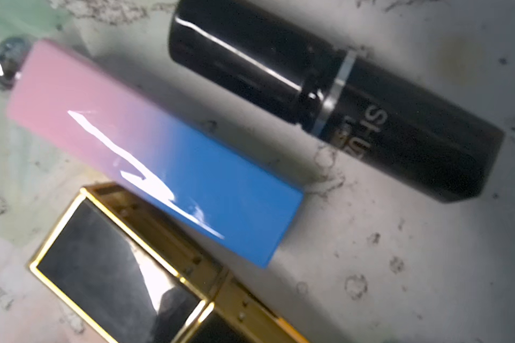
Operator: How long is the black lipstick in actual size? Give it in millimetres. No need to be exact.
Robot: about 76 mm
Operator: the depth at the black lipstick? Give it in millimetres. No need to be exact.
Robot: about 78 mm
